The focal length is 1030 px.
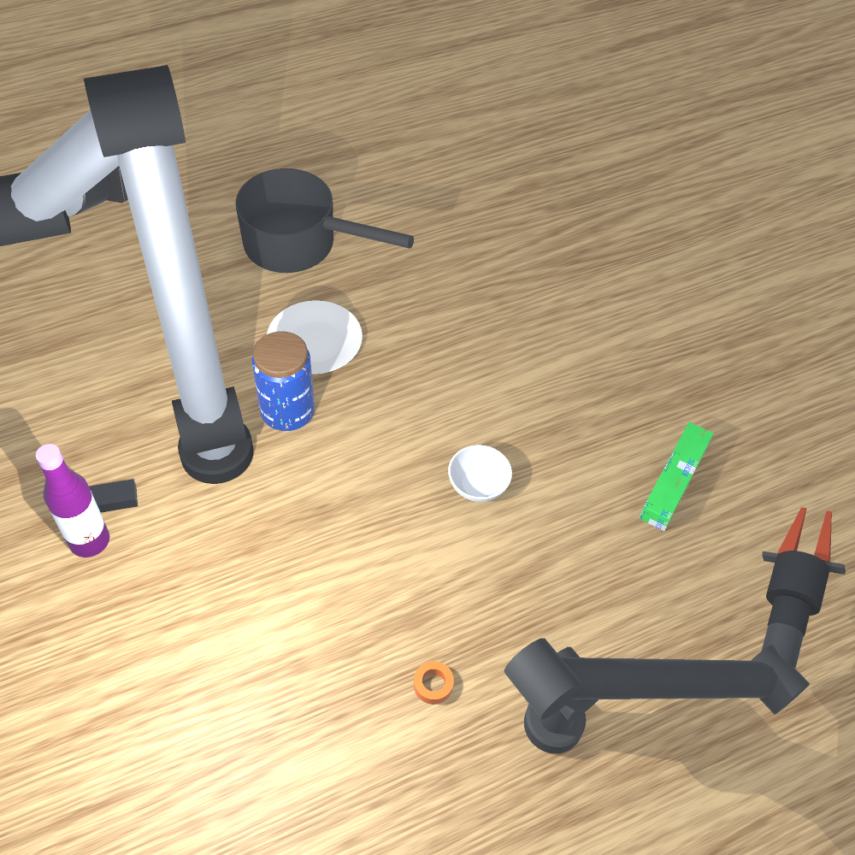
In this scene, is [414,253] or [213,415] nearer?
[213,415]

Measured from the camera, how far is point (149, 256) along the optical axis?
4.222 feet

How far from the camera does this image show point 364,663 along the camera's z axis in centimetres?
143.2

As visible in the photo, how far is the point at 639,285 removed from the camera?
1.860 metres

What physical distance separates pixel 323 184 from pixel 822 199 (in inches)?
38.16

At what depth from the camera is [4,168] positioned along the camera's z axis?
1.972 m

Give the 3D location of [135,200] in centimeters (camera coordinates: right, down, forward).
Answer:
(-34.7, -26.9, 122.4)

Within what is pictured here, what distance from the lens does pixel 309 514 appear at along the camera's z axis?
5.133 feet

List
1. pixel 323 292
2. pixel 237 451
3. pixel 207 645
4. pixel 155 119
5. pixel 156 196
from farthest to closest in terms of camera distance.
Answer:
pixel 323 292 → pixel 237 451 → pixel 207 645 → pixel 156 196 → pixel 155 119

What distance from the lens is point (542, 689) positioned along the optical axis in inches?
44.22

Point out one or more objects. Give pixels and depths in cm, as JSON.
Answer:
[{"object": "box", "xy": [675, 476], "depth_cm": 158.4}, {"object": "jar", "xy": [283, 380], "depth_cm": 153.8}]

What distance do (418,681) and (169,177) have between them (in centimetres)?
72.7

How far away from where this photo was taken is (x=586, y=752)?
4.502ft

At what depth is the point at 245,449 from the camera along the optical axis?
5.202 ft

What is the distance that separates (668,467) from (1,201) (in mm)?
1016

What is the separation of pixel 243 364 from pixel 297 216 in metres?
0.355

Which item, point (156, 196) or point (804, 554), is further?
point (804, 554)

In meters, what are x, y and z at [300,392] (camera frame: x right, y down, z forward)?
(-0.194, -0.053, 1.577)
